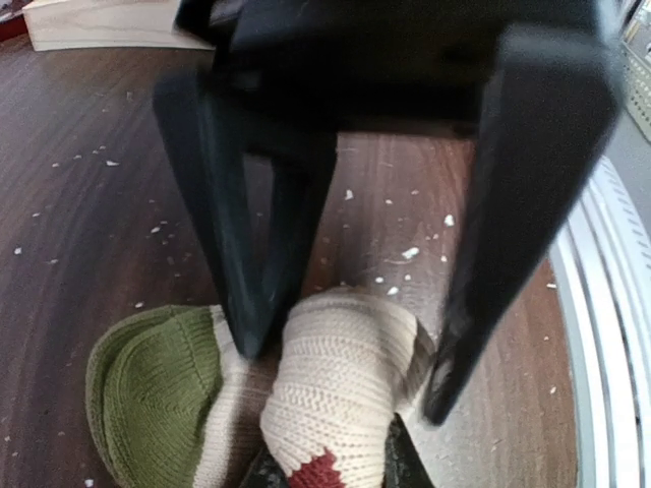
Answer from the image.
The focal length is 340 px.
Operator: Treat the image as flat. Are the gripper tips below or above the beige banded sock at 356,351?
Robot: below
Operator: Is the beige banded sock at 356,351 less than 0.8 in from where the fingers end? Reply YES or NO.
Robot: NO
